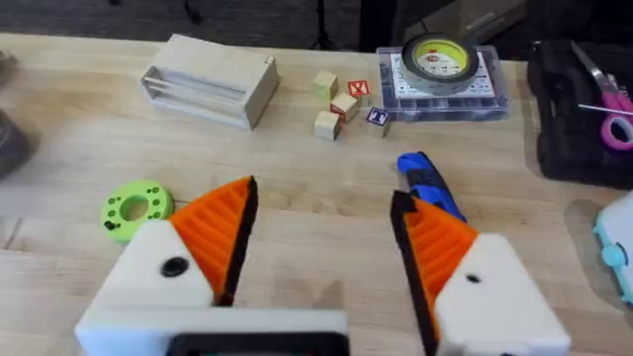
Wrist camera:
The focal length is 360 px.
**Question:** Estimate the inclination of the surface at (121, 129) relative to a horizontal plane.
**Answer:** 0 degrees

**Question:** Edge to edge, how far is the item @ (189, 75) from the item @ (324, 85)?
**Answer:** 56 millimetres

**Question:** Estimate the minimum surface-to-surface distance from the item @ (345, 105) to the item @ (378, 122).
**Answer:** 23 millimetres

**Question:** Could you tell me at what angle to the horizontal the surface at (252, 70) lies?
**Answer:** 0 degrees

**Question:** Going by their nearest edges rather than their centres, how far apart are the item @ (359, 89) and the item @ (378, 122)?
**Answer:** 29 millimetres

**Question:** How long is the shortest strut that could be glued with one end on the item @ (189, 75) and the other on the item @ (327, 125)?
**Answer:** 86 millimetres

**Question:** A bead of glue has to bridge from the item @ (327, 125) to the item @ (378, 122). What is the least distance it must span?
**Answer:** 38 millimetres

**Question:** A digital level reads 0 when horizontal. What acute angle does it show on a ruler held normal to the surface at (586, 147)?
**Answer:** 83 degrees

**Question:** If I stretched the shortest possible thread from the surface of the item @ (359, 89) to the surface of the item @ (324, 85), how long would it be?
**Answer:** 19 millimetres

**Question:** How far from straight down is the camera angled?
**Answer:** 30 degrees

